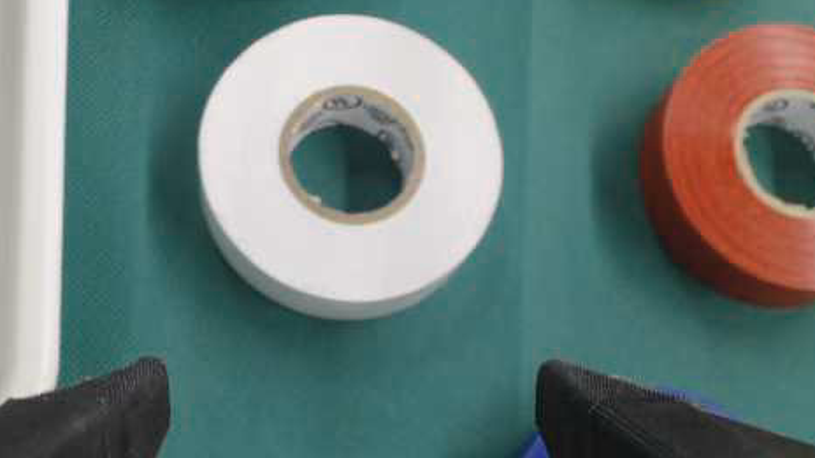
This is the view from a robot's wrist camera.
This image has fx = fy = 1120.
* **width (the white roll seen at (367, 74)):** 75 millimeters.
* **the red roll seen at (770, 251) distance from lens:** 281 millimeters.
